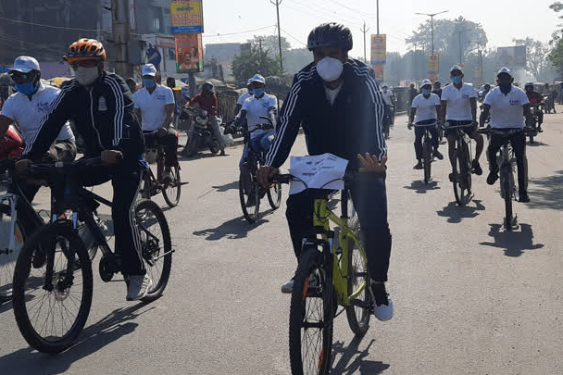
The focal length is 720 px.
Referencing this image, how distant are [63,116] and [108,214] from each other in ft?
16.6

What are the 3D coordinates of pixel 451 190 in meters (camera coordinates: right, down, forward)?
(2.87, 0.05, 12.18)

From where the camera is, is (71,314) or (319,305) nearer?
(319,305)

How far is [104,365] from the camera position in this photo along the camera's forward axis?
4.38 meters

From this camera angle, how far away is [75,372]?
428 cm

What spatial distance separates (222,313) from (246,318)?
23 centimetres

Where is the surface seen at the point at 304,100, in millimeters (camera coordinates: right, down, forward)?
(134, -515, 4264)

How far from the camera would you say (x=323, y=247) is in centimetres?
385

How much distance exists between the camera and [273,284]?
622 cm

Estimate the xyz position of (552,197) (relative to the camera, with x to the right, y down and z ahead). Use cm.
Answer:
(420, 16, 1119)

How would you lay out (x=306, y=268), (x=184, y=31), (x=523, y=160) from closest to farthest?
(x=306, y=268) → (x=523, y=160) → (x=184, y=31)

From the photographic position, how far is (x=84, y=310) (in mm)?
4818

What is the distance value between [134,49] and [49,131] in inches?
419

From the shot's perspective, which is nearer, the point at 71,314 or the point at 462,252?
the point at 71,314

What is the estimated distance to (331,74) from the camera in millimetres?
4120

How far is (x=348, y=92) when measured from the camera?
4253mm

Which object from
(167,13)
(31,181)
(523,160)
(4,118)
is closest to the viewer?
(31,181)

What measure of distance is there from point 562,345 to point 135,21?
691 inches

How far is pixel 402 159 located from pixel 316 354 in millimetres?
14646

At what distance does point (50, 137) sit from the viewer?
17.1 ft

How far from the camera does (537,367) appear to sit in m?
4.18

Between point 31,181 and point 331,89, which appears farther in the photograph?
point 31,181

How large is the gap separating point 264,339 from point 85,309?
3.94 ft
